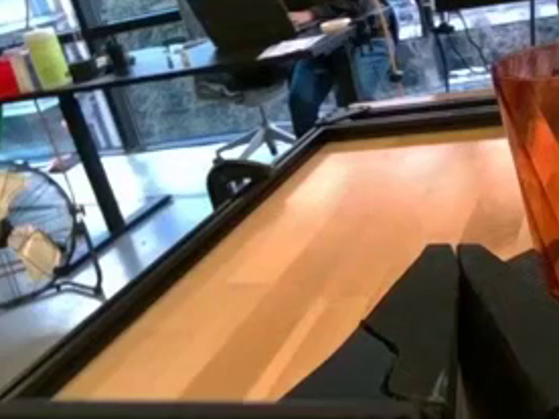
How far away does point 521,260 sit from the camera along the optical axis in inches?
17.70

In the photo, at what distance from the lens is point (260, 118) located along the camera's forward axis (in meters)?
3.694

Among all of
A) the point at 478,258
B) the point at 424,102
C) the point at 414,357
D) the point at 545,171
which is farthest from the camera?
the point at 424,102

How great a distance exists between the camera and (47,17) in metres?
4.042

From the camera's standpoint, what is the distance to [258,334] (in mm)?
464

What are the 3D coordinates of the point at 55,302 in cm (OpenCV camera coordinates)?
(-84.0, 35.2, 273.3)

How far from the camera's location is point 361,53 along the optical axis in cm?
253.8

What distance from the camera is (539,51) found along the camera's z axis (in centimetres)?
36.8

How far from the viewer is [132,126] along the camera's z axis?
4.062 meters

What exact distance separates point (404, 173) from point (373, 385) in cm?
62.5

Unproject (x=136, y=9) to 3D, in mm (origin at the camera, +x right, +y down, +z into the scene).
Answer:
(-788, -1136, 3816)

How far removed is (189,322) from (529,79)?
0.305m

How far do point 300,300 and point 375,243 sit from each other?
0.295 ft

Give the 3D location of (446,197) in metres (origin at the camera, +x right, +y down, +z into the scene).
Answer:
(0.154, -0.011, 0.587)

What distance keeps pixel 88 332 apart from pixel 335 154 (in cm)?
36.8

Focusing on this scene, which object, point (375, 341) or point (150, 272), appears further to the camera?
point (150, 272)

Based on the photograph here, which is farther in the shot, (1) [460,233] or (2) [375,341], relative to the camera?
(1) [460,233]

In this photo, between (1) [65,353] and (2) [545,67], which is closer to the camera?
(2) [545,67]

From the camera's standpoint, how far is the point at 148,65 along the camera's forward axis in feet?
7.991

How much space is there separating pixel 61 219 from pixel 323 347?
258.4cm

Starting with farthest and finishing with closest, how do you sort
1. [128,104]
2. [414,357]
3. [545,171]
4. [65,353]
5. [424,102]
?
[128,104] → [424,102] → [65,353] → [545,171] → [414,357]

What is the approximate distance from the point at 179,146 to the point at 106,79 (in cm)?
157.9

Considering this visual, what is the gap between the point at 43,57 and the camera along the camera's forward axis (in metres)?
2.493
